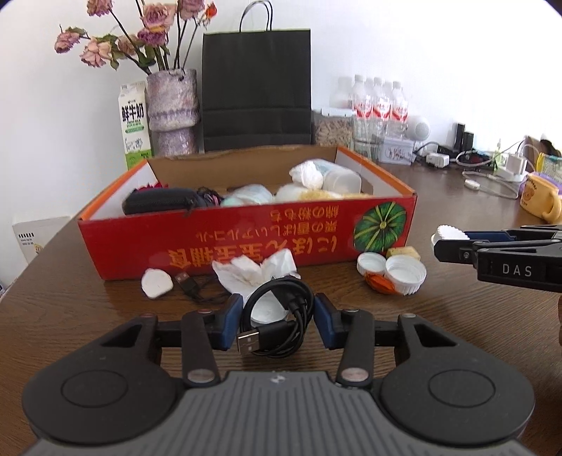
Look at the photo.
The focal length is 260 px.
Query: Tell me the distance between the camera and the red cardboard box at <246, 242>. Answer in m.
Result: About 0.222 metres.
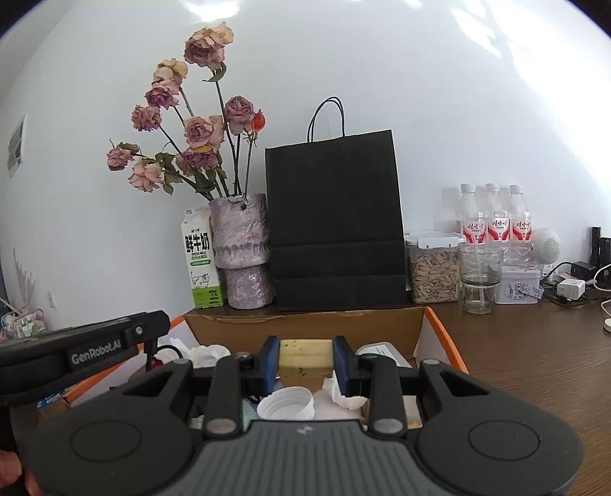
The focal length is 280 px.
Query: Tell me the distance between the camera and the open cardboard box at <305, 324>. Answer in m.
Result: About 0.342 metres.
